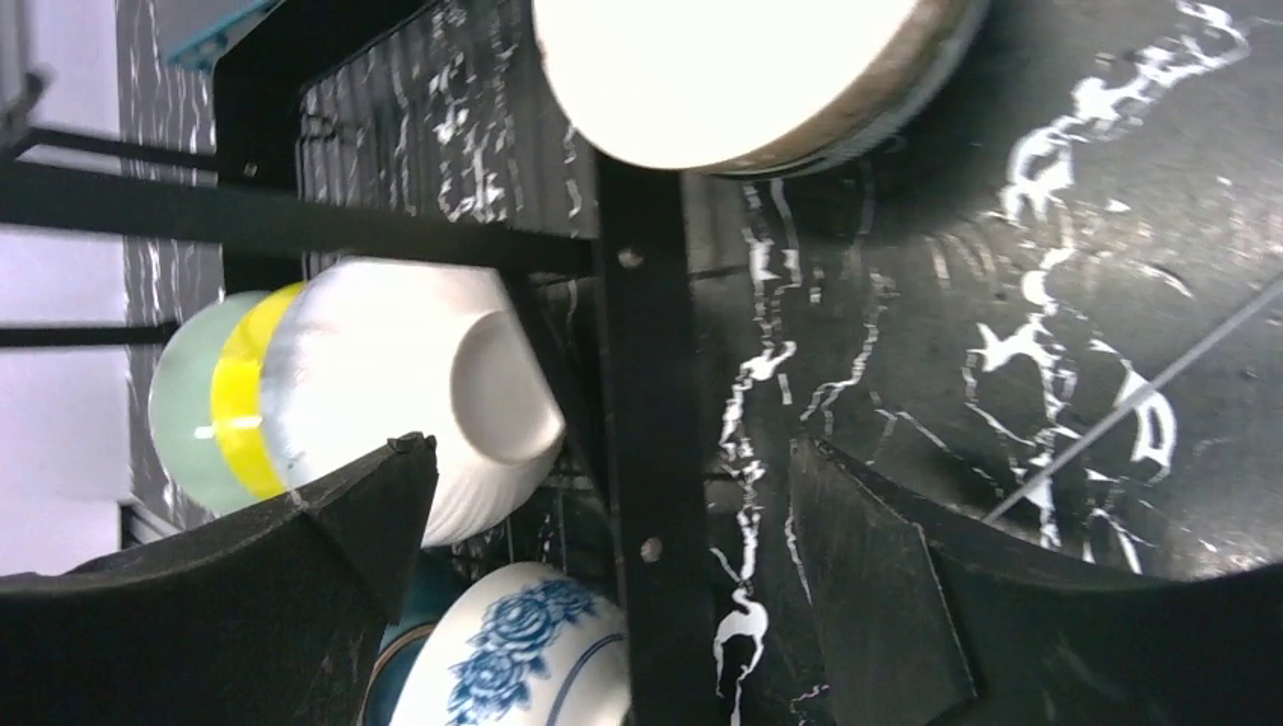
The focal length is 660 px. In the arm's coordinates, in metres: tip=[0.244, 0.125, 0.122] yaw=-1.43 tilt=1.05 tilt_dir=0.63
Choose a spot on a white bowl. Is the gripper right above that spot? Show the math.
White bowl: at (398, 351)
Going straight down, the gripper lands at: (810, 416)
Error right in the picture ≈ -0.090 m
Error up in the picture ≈ 0.024 m
Picture right, in the arm's axes = (cos(yaw), sin(yaw)) = (cos(-1.43), sin(-1.43)) = (0.140, -0.990)
Picture up, in the arm's axes = (-sin(yaw), cos(yaw)) = (0.990, 0.140)
Move = error right × picture right + error up × picture up = -0.090 × (0.140, -0.990) + 0.024 × (0.990, 0.140) = (0.011, 0.092) m
Goal = tip + move = (0.244, 0.125) + (0.011, 0.092) = (0.255, 0.217) m
Distance to move = √(0.011² + 0.092²) = 0.093 m
Lined up (within 0.02 m)? 0.093 ≥ 0.02, so no
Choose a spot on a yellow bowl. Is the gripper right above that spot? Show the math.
Yellow bowl: at (233, 392)
Going straight down, the gripper lands at: (810, 416)
Error right in the picture ≈ -0.192 m
Error up in the picture ≈ 0.009 m
Picture right, in the arm's axes = (cos(yaw), sin(yaw)) = (cos(-1.43), sin(-1.43)) = (0.140, -0.990)
Picture up, in the arm's axes = (-sin(yaw), cos(yaw)) = (0.990, 0.140)
Move = error right × picture right + error up × picture up = -0.192 × (0.140, -0.990) + 0.009 × (0.990, 0.140) = (-0.018, 0.191) m
Goal = tip + move = (0.244, 0.125) + (-0.018, 0.191) = (0.226, 0.316) m
Distance to move = √((-0.018)² + 0.191²) = 0.192 m
Lined up (within 0.02 m)? 0.192 ≥ 0.02, so no
